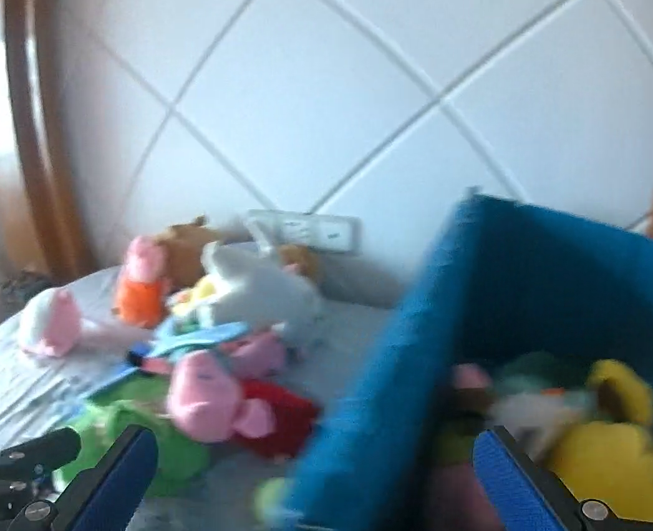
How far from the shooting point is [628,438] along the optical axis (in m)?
0.209

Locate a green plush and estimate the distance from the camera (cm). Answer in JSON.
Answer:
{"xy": [181, 463], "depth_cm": 42.3}

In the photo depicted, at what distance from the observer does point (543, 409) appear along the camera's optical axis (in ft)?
0.842

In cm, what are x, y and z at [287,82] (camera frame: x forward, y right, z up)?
(72.0, -7.7, 37.6)

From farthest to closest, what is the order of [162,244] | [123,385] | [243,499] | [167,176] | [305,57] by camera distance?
[167,176], [162,244], [305,57], [123,385], [243,499]

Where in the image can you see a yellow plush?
[637, 470]

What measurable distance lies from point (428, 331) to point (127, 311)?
71.7 cm

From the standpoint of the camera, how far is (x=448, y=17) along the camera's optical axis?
56.7cm

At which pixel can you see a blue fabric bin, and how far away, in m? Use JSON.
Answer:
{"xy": [574, 289], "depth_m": 0.529}

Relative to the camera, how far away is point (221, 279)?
604 mm

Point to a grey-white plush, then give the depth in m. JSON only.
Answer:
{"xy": [256, 289], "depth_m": 0.598}

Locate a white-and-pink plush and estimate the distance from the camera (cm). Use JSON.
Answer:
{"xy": [50, 320], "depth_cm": 62.9}

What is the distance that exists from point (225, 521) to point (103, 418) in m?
0.203

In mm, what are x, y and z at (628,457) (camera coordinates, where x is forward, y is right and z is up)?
(196, 232, -134)

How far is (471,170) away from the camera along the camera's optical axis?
680 millimetres

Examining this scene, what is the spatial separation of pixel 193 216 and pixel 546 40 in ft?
2.908

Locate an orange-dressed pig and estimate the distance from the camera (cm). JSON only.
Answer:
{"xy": [141, 282], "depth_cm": 75.2}

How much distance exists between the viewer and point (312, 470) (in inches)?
6.06

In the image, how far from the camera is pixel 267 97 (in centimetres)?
74.7

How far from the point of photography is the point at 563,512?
2.50 inches

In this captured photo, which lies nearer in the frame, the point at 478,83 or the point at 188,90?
the point at 478,83

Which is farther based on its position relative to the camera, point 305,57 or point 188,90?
point 188,90

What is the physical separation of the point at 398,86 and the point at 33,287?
3.981 feet
